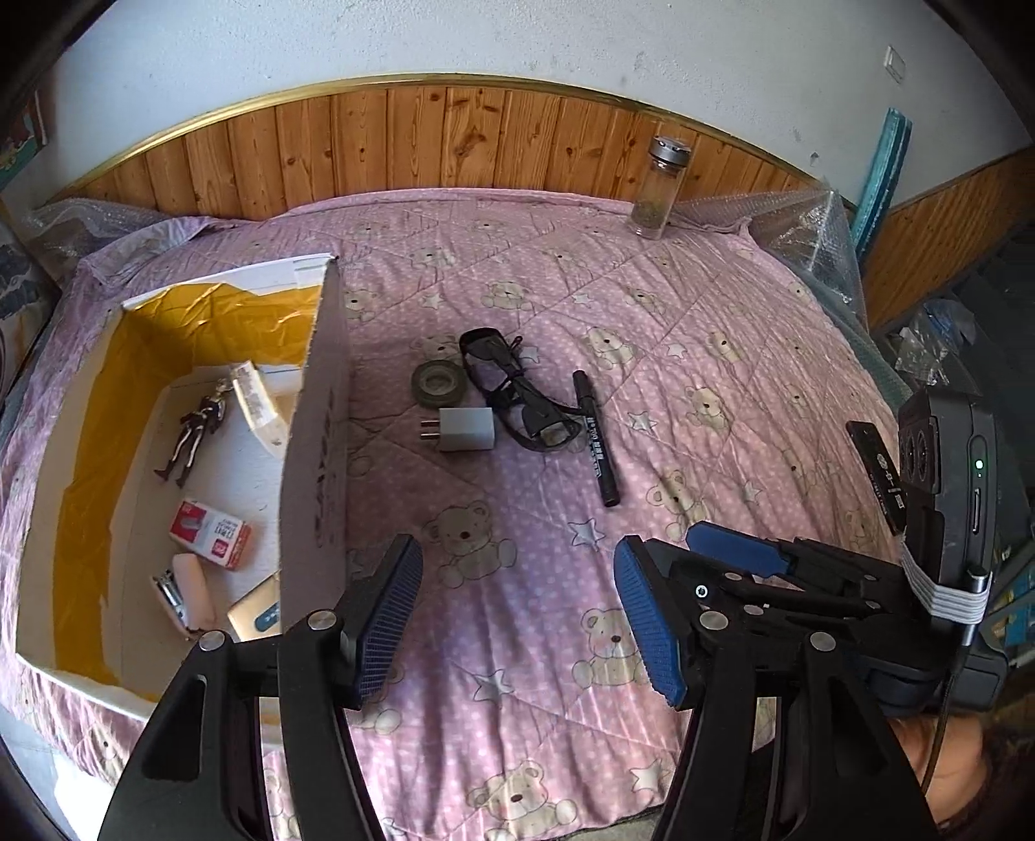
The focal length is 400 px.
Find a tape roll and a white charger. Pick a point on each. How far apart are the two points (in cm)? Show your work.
Tape roll: at (436, 383), depth ≈ 34.7 cm
White charger: at (465, 427), depth ≈ 30.3 cm
Difference in the image plane ≈ 5.1 cm
Depth difference = 34.7 - 30.3 = 4.4 cm
Total distance = sqrt(difference in the image plane^2 + depth difference^2) = sqrt(5.1^2 + 4.4^2) = 6.7 cm
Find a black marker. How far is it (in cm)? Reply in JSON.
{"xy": [583, 389], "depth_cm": 35.6}
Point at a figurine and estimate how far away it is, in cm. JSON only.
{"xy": [202, 422], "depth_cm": 27.4}
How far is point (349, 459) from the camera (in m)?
0.294
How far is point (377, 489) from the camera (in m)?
0.283
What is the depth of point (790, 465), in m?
0.355
